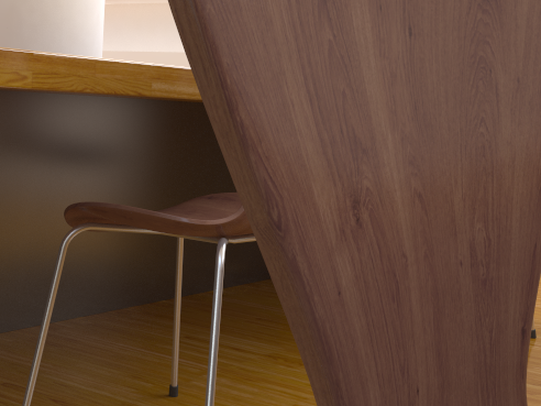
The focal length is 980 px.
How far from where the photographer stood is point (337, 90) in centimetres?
33

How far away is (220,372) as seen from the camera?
2028 mm

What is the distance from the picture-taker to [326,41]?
12.8 inches

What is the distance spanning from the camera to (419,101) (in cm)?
40

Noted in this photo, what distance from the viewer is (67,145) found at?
2324 millimetres

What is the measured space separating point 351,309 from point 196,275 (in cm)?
253

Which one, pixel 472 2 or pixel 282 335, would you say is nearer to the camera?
pixel 472 2

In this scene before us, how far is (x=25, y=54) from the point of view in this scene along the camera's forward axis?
1210 mm

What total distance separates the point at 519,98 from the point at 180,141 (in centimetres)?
226

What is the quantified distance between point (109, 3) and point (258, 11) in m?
5.02

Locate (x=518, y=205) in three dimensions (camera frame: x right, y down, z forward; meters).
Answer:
(0.12, 0.00, 0.48)

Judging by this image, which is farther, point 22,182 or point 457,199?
point 22,182

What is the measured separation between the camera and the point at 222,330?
2.41 metres

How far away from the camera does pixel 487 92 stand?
459 millimetres

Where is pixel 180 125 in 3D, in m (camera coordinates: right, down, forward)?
(-0.25, -0.21, 2.70)

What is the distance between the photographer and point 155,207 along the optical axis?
8.67ft

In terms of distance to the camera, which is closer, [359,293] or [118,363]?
[359,293]

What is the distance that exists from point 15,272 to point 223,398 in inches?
26.0

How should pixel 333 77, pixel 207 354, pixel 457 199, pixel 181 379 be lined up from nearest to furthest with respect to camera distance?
1. pixel 333 77
2. pixel 457 199
3. pixel 181 379
4. pixel 207 354

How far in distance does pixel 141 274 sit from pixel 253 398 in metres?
0.84

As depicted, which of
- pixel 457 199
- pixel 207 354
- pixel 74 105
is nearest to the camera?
pixel 457 199

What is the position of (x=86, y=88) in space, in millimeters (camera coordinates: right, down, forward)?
(-250, -156, 1312)

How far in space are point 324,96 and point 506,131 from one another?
0.57 ft
